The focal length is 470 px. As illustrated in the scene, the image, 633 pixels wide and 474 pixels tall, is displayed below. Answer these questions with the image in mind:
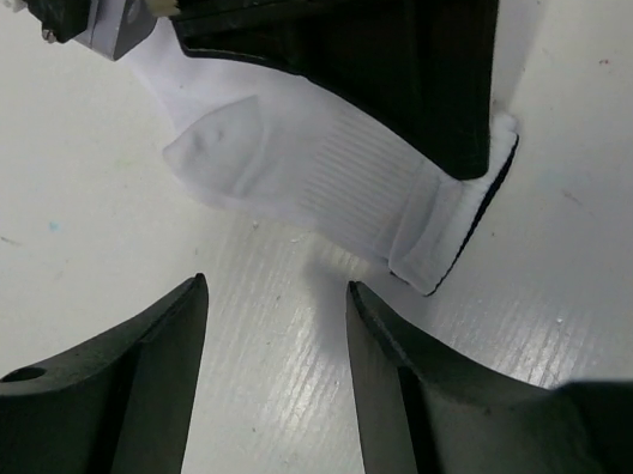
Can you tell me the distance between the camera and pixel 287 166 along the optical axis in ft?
0.73

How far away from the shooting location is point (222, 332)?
0.749 ft

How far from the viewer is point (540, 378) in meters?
0.19

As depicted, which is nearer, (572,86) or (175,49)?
(572,86)

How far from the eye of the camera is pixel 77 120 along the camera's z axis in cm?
25.5

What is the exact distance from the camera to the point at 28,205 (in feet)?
0.86

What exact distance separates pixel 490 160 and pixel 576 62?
0.05 meters

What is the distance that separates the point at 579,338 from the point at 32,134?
29.5 cm

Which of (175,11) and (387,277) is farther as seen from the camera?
(387,277)

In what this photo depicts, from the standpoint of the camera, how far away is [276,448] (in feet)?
0.72

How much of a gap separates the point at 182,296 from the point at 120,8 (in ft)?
0.37

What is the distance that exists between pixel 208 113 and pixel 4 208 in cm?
14.0

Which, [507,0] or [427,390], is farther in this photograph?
[507,0]

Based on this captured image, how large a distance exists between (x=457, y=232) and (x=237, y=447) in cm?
14.3

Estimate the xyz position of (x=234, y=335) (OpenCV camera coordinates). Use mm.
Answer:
(-40, 48, 227)

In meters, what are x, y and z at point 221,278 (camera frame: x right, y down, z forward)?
(-0.047, 0.020, 0.229)

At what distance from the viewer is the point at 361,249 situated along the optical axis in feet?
0.70

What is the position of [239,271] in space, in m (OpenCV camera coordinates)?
(-0.038, 0.017, 0.227)

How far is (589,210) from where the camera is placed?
0.19 m

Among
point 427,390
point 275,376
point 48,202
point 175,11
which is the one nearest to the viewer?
point 427,390

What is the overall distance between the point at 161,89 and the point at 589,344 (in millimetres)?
230

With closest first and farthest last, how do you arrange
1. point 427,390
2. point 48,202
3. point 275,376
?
point 427,390
point 275,376
point 48,202

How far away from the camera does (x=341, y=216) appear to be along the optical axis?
21.6 cm
